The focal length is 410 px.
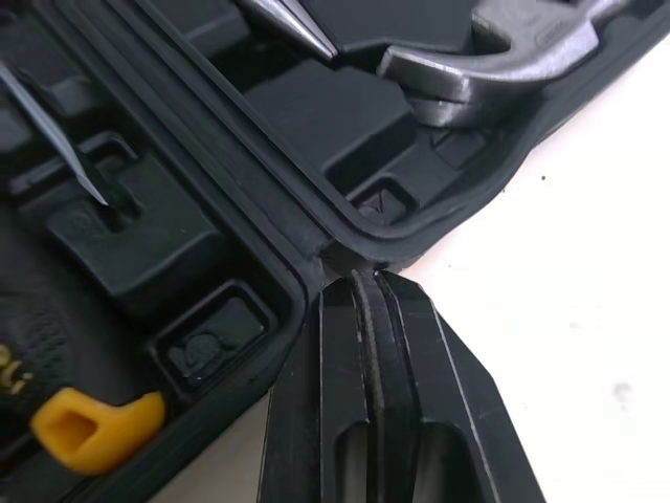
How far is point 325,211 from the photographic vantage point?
0.103 m

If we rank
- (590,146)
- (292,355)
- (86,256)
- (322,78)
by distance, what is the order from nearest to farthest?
1. (292,355)
2. (86,256)
3. (322,78)
4. (590,146)

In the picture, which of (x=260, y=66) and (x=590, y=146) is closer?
(x=260, y=66)

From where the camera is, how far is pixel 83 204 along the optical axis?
10.2cm

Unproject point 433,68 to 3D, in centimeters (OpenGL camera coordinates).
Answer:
(2.9, 5.2, -11.7)

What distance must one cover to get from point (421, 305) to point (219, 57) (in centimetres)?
9.2

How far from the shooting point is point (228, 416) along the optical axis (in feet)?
0.279

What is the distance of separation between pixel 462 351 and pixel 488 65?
9.0cm

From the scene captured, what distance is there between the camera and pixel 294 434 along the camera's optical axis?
0.058 metres

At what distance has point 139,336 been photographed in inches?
3.92

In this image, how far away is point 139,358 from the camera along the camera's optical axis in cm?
9.6

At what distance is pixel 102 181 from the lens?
10.6 centimetres

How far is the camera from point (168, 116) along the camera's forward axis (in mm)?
105

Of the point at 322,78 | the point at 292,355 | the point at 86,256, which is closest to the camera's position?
the point at 292,355

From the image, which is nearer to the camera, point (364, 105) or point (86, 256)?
point (86, 256)

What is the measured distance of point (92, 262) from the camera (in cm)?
9.5

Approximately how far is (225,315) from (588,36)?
0.446ft

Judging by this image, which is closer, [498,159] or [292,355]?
[292,355]

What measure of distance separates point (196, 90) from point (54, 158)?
0.134ft

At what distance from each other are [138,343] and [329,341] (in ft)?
0.176

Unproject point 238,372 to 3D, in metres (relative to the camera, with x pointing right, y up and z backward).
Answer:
(-0.020, -0.026, -0.089)

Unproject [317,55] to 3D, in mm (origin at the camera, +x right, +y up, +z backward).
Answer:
(-5, 58, -121)

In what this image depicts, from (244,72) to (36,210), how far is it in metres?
0.066
